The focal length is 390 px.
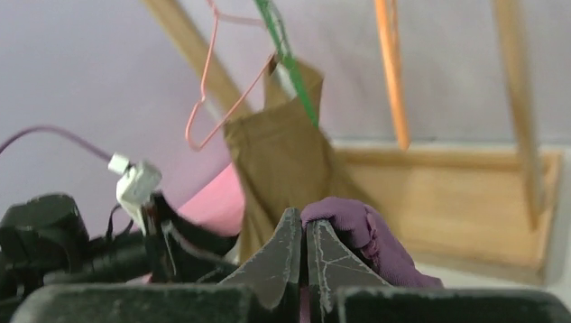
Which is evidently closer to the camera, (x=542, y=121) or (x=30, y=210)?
(x=30, y=210)

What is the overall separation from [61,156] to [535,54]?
92.7 centimetres

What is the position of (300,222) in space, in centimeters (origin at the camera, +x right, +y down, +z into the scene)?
(0.5, 1.9, 12.3)

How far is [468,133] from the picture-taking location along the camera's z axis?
32.31 inches

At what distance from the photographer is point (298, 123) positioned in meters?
0.66

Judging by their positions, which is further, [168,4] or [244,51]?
[244,51]

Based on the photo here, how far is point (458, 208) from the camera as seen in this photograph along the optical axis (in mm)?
697

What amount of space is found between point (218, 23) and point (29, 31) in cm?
39.1

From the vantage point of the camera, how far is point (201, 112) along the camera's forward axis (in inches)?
42.84

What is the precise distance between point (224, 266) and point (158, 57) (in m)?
0.70

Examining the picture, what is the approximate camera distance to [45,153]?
81.9 centimetres

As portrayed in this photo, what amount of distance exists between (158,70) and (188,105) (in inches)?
4.59

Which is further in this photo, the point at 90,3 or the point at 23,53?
the point at 90,3

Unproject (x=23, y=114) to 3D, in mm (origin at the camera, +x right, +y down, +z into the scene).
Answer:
(-509, -91, 788)

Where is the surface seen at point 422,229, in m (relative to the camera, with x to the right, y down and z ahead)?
(0.254, 0.126, 0.704)

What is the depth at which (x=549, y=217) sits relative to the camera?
0.55 meters

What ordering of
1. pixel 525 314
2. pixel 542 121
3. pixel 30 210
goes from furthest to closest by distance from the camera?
pixel 542 121
pixel 30 210
pixel 525 314

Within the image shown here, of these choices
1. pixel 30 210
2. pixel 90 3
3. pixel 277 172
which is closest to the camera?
pixel 30 210

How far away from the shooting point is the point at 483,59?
68.4 centimetres

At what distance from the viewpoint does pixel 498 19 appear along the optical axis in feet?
1.32

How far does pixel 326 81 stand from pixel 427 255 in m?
0.48

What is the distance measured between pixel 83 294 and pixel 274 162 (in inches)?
23.42

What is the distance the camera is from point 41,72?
808mm
